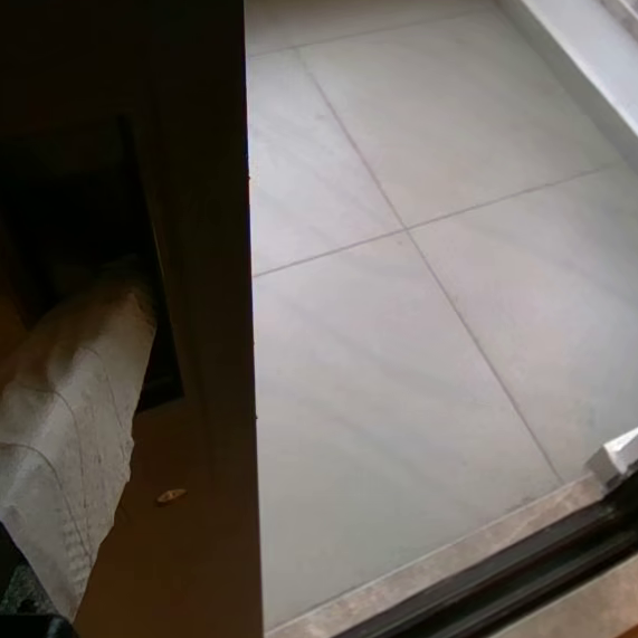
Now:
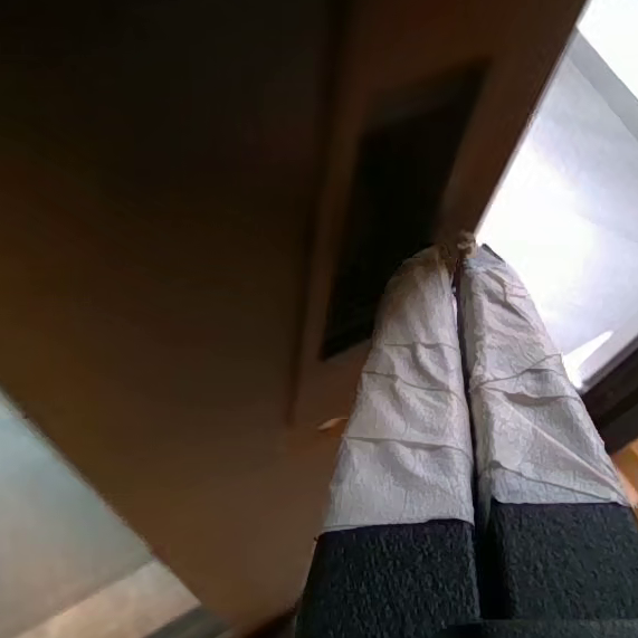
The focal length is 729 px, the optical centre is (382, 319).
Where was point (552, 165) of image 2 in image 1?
[601, 254]
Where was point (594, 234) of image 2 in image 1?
out of view
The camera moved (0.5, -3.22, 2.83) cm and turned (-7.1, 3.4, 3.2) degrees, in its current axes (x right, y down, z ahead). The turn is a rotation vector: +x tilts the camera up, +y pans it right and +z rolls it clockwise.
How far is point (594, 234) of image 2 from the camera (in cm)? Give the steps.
In image 1: out of view, so can't triangulate
Depth by eye ≈ 143.9 cm
